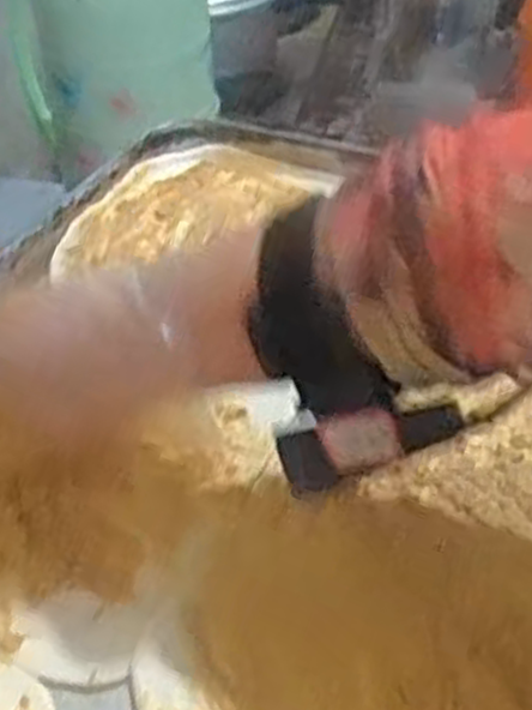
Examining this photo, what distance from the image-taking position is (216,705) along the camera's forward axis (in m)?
0.35

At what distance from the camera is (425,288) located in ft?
1.02

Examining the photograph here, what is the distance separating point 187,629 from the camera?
37.0 cm

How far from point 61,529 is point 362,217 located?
190mm

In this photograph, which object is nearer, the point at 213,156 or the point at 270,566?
the point at 270,566

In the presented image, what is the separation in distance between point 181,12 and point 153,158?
0.24 meters

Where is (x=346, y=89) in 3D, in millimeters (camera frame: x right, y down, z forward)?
(200, -663, 2419)

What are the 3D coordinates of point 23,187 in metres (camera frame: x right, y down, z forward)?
(-0.272, -0.187, 1.062)

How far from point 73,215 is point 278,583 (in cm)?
29.1

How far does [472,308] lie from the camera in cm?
31.4

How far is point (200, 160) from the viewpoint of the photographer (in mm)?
656

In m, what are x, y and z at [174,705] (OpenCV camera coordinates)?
(-0.034, 0.129, 0.344)

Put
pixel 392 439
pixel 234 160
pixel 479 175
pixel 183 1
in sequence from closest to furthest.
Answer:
1. pixel 479 175
2. pixel 392 439
3. pixel 234 160
4. pixel 183 1

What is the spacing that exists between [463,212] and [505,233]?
1.5 cm

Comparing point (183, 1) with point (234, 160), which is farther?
point (183, 1)

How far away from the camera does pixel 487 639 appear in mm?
370

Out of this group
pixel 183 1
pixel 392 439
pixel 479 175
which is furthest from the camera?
pixel 183 1

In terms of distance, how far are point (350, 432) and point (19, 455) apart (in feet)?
0.48

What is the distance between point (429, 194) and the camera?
0.31 metres

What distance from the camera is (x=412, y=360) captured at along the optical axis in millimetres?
331

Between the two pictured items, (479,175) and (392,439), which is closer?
(479,175)

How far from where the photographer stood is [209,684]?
0.35m

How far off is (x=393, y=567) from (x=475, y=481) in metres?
0.07
